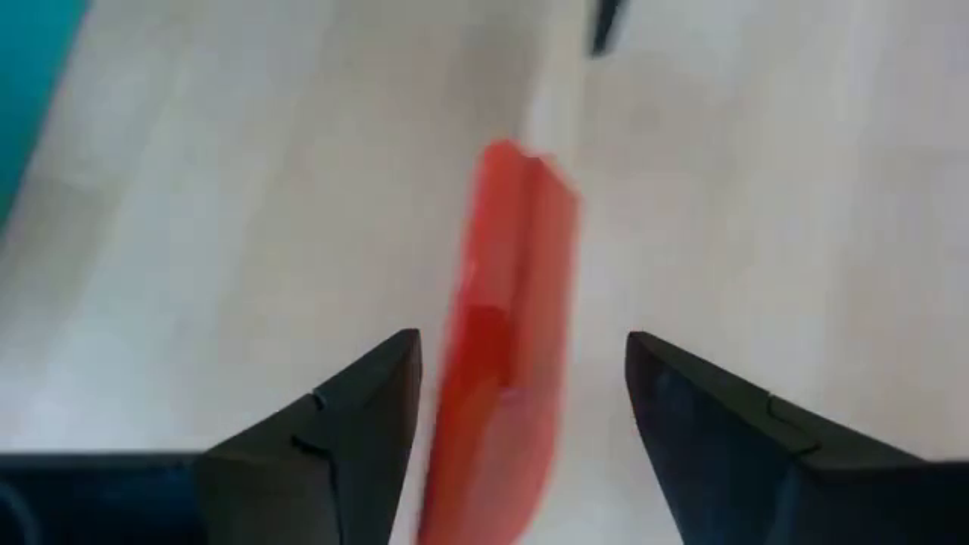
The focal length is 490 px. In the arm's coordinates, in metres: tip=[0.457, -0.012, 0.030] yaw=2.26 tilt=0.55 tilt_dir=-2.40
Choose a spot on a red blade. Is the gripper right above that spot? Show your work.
Red blade: at (465, 479)
Spot straight below the gripper: (519, 358)
Error right in the image ≈ -0.013 m
Error up in the image ≈ -0.024 m
Image right, in the arm's axes = (cos(yaw), sin(yaw)) = (cos(2.26), sin(2.26)) = (-0.636, 0.772)
Image up, in the arm's axes = (-sin(yaw), cos(yaw)) = (-0.772, -0.636)
Move = error right × image right + error up × image up = -0.013 × (-0.636, 0.772) + (-0.024) × (-0.772, -0.636) = (0.027, 0.005) m
Target = tip + move = (0.457, -0.012) + (0.027, 0.005) = (0.484, -0.007) m
Distance to move = √(0.027² + 0.005²) = 0.027 m
Lined up (within 0.02 m)? 0.027 ≥ 0.02, so no
